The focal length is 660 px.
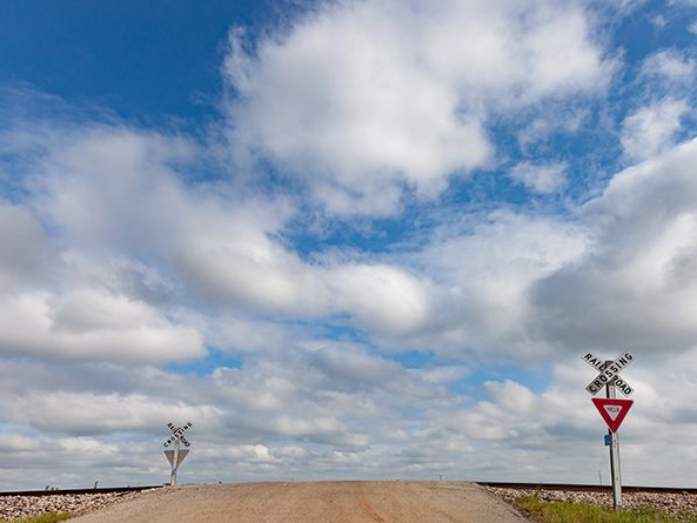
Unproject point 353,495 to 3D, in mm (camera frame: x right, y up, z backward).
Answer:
(156, -6873, -19586)

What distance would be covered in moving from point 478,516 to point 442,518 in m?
1.16

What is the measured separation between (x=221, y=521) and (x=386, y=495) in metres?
5.50

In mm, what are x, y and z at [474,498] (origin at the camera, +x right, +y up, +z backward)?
(3722, -7011, -19499)

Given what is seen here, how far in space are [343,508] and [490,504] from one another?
14.2ft

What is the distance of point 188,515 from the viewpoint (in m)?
17.2

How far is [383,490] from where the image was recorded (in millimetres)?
20621

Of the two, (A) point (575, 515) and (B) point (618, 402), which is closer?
(A) point (575, 515)

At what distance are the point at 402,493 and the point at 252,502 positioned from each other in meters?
4.55

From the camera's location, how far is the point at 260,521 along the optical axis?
15.8 metres

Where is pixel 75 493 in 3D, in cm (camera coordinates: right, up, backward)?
(-929, -793, -2331)

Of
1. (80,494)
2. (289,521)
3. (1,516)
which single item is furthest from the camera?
(80,494)

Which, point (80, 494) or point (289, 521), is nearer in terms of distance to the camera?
point (289, 521)

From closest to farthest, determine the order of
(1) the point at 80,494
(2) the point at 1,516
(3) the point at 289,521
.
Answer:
(3) the point at 289,521 → (2) the point at 1,516 → (1) the point at 80,494

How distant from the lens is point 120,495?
22546mm

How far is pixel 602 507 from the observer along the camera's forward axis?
18.4 metres

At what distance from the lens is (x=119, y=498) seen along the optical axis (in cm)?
2167

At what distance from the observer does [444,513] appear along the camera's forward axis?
666 inches

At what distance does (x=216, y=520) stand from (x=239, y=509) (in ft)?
4.98

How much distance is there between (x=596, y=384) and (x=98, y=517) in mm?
14433

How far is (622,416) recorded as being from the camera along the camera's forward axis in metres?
19.3

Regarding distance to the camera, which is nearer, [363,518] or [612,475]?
[363,518]

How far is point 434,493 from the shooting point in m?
20.4
